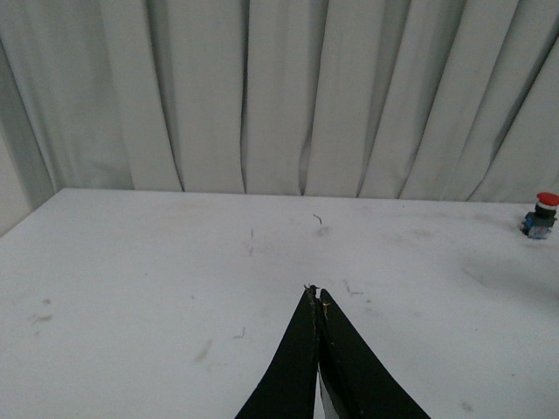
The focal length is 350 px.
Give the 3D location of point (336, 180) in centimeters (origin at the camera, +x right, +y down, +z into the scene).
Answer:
(11.0, -6.6, 67.5)

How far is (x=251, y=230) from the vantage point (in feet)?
1.952

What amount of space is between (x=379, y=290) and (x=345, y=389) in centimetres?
44.1

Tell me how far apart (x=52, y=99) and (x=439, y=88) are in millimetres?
639

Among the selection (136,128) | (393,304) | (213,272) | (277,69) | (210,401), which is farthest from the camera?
(136,128)

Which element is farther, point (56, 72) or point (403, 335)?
point (56, 72)

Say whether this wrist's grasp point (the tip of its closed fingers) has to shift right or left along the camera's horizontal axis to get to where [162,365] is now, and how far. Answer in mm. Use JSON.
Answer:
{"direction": "left", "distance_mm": 133}

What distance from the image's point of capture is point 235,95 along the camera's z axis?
572 mm

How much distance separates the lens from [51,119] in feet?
1.967

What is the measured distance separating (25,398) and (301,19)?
1.857 ft

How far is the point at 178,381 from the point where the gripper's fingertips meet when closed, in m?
0.310

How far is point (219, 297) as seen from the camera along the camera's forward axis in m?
0.458

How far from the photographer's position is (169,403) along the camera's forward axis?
330mm

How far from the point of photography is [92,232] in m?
0.569

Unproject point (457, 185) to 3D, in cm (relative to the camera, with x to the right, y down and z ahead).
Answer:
(34.8, -5.6, 68.1)

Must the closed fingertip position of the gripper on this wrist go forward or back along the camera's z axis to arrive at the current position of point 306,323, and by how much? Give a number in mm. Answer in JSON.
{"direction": "back", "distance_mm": 20}

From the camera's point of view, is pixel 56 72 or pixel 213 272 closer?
pixel 213 272

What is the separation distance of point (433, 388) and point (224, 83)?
506 mm

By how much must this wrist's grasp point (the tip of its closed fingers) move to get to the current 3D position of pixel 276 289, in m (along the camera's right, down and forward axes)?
(-0.014, 0.081, 0.374)

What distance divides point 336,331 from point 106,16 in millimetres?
586

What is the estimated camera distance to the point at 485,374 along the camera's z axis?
0.372m

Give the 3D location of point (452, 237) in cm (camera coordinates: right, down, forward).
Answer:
(29.7, 4.1, 59.9)

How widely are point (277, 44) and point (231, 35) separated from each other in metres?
0.069

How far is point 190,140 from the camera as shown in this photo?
62.1 centimetres

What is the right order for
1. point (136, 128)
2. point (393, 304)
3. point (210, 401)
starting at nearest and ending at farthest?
point (210, 401) < point (393, 304) < point (136, 128)

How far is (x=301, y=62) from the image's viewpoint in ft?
1.785

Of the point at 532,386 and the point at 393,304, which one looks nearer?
the point at 532,386
